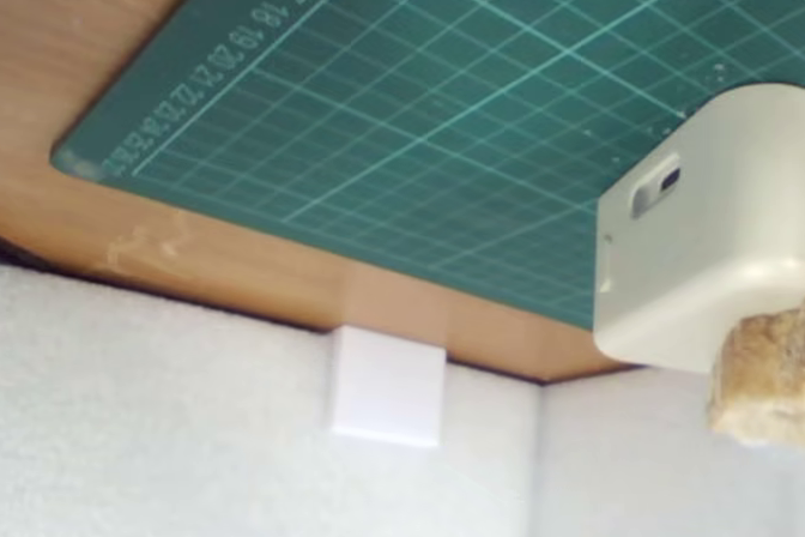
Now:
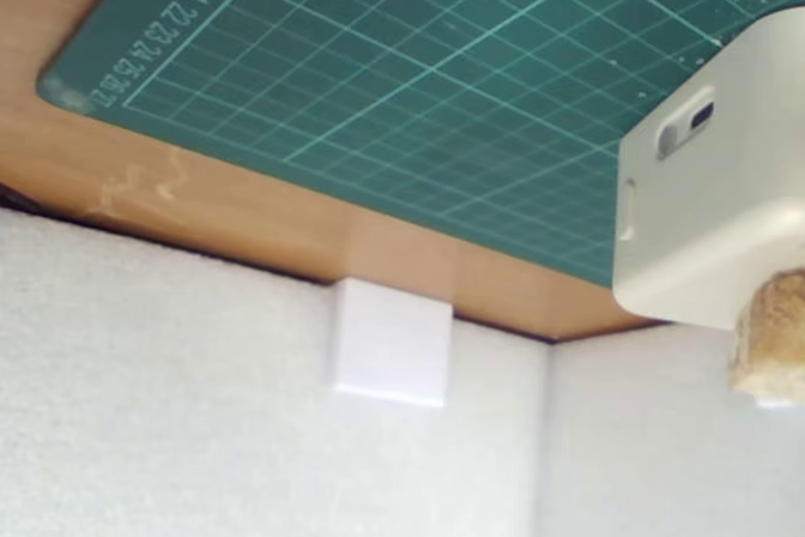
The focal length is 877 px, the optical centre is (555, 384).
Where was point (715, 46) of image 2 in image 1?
[680, 117]
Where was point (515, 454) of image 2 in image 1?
[508, 491]
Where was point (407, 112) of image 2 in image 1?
[399, 175]
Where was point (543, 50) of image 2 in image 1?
[522, 123]
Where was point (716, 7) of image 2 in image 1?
[679, 85]
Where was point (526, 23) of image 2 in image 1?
[506, 100]
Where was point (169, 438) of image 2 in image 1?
[172, 482]
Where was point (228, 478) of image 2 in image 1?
[228, 520]
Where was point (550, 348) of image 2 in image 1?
[541, 389]
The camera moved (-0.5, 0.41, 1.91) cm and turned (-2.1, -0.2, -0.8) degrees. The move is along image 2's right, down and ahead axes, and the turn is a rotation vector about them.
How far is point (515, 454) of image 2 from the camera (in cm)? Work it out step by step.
Match in image 1: (508, 491)
Lens distortion: small
Corrected for the turn = (508, 491) rotated by (2.1, 0.2, 0.8) degrees = (510, 458)
Parallax in x = 510 − 515 = -5 px, too small to triangulate
Depth by eye ≈ 62.8 cm
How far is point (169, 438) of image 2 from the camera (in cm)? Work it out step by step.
Match in image 1: (172, 482)
Lens distortion: small
Corrected for the turn = (172, 482) rotated by (2.1, 0.2, 0.8) degrees = (176, 444)
Parallax in x = 176 − 169 = 7 px, too small to triangulate
Depth by eye ≈ 47.2 cm
